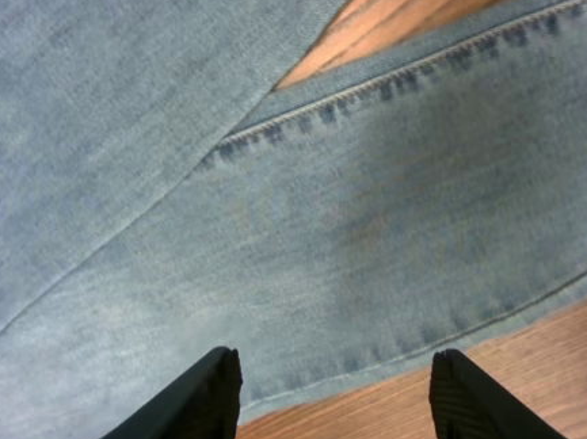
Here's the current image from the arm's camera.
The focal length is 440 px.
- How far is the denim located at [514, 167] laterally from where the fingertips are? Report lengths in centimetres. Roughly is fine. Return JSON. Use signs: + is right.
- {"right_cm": 8}
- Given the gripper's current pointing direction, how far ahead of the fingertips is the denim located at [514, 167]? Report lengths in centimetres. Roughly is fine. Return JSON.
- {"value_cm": 12}
